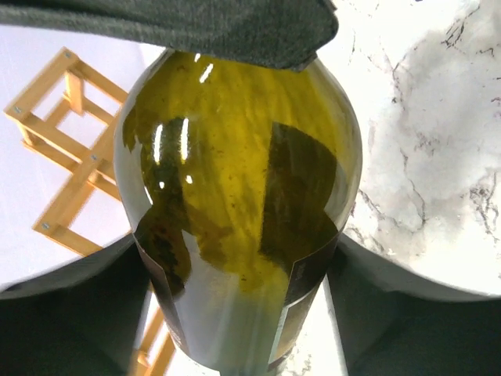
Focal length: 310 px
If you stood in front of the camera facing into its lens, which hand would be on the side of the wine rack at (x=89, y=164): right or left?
right
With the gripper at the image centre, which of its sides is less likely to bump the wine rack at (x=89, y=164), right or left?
right
